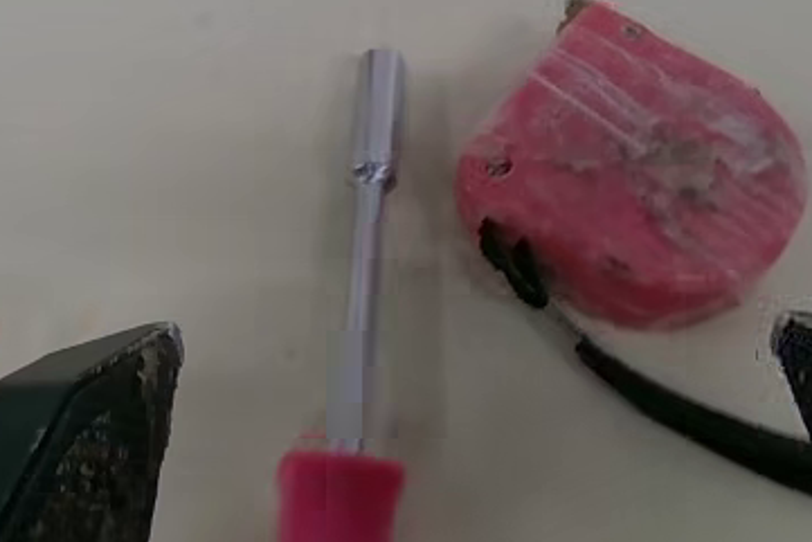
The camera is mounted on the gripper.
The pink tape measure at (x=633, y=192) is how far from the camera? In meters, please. 0.155 meters.
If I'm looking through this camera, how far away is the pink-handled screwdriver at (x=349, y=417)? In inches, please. 5.4 inches.
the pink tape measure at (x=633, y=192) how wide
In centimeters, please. 5.4 centimeters.
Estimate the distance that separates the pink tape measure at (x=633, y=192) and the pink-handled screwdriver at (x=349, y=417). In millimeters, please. 63 millimeters.
